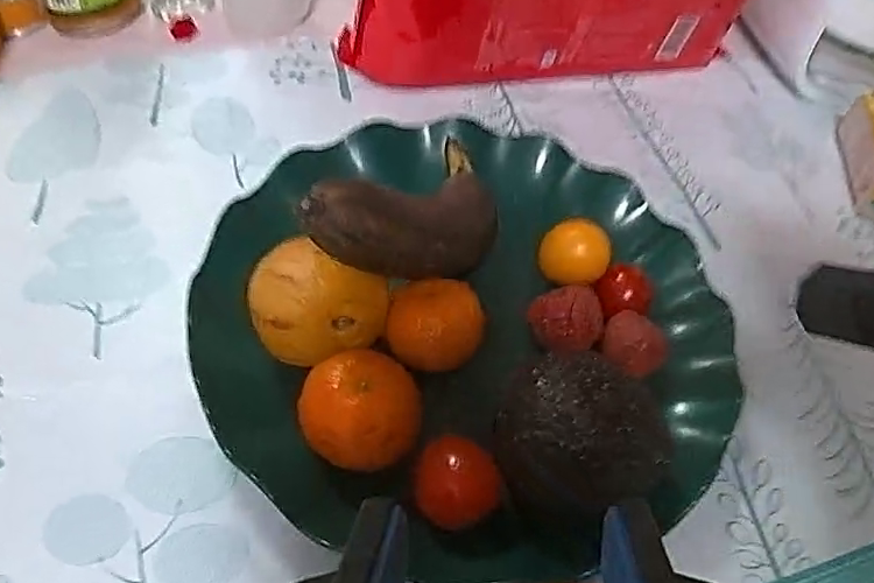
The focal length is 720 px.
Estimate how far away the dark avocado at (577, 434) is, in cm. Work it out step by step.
Physical size ≈ 6.0 cm
Edges: (504, 471), (654, 396)
Size in the image = √((654 − 504)² + (471 − 396)²) = 168 px
Distance = focal length × physical size / size in the image = 720 × 6.0 / 168 = 25.7 cm
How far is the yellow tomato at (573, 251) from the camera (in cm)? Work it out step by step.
Physical size ≈ 3.4 cm
Edges: (537, 251), (612, 251)
Size in the image = 612 − 537 = 75 px
Distance = focal length × physical size / size in the image = 720 × 3.4 / 75 = 32.6 cm
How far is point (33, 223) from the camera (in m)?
0.307
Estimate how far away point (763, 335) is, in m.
0.359
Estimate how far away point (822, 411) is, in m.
0.338
